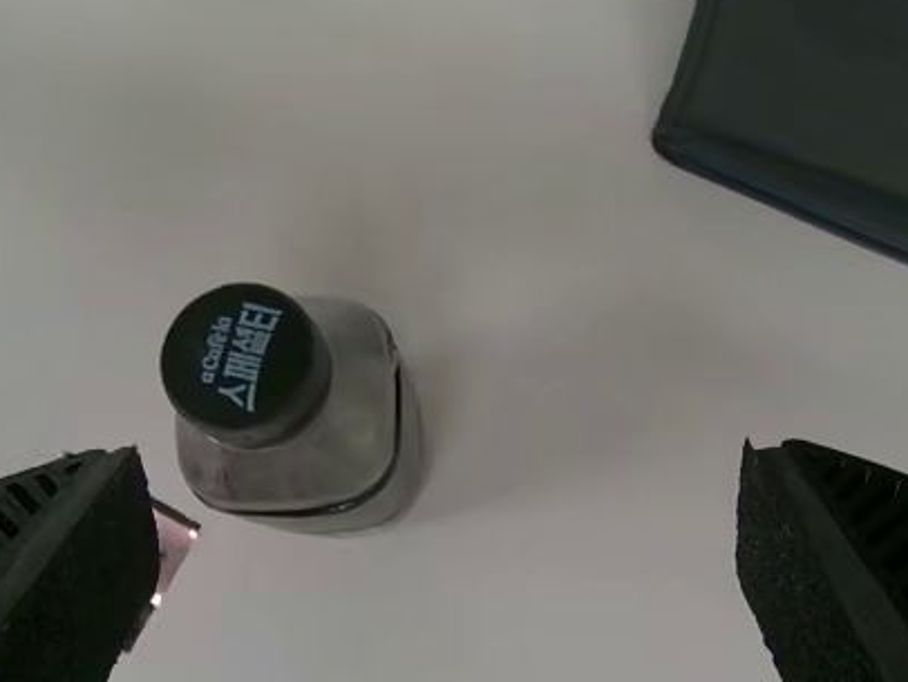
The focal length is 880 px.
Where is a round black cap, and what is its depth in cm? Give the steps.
Position in the image: (242, 356)
Edges: (187, 306), (302, 422)
Apparent size = sqrt((302 - 187)^2 + (422 - 306)^2) = 163 px
Real size: about 4.1 cm
Distance = focal length * real size / apparent size = 880 * 4.1 / 163 = 22.1 cm
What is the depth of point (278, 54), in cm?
41.6
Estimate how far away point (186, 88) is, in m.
0.413
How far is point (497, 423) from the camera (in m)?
0.375
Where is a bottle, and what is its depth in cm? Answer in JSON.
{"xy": [291, 392], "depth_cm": 21.4}
